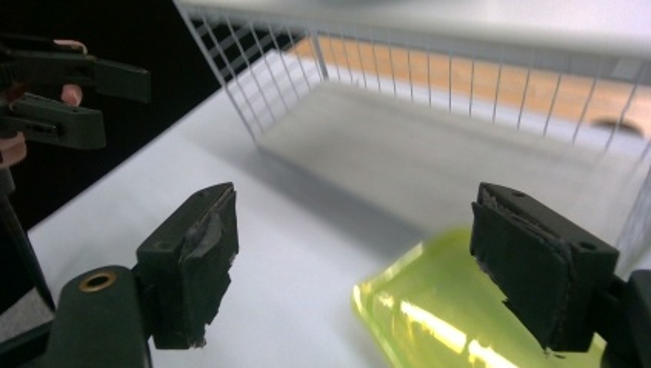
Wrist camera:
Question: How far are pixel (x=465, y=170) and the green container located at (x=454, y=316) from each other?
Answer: ~143mm

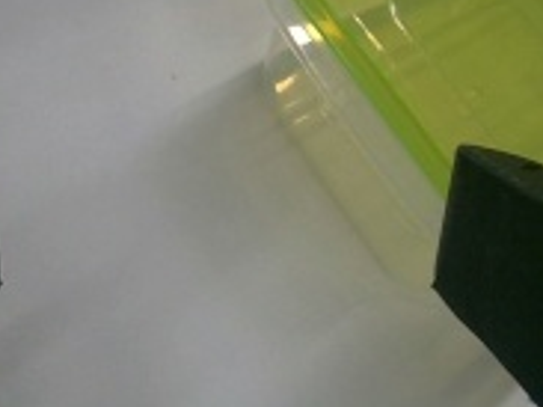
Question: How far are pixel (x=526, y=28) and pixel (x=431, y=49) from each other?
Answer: ~40mm

